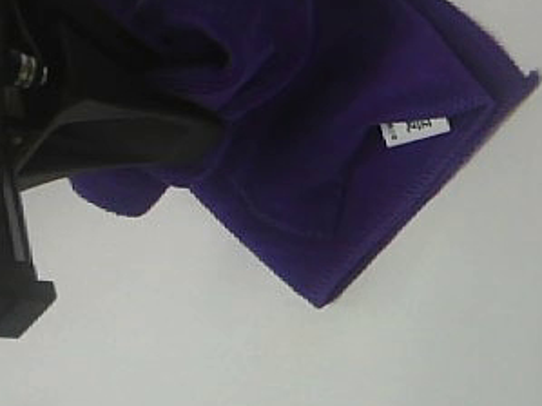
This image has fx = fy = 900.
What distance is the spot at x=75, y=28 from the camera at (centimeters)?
I'd say 26.8 cm.

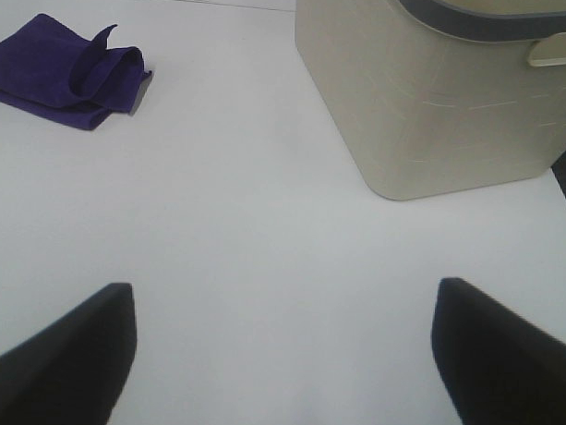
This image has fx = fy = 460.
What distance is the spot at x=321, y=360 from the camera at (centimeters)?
I'd say 35.9 cm.

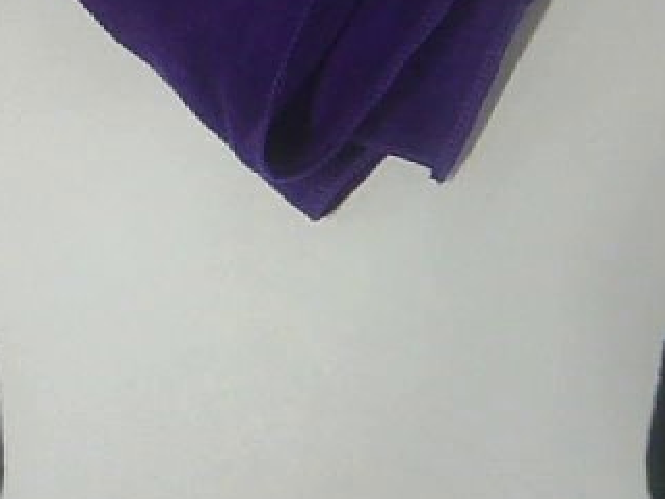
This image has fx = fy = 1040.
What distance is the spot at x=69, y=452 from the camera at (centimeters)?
I'd say 41.6 cm.

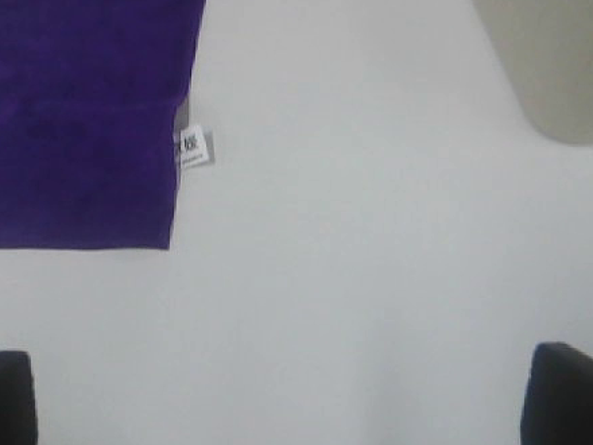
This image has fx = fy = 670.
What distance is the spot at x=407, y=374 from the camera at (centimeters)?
I'd say 37.6 cm.

